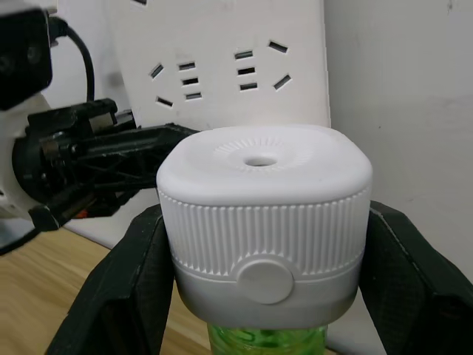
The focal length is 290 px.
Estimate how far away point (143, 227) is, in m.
0.08
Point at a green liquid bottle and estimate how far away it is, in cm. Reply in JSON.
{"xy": [227, 342], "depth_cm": 8.3}
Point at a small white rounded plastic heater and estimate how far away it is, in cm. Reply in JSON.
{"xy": [264, 205], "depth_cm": 6.3}
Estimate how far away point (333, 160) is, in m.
0.07
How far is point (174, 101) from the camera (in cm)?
12.5
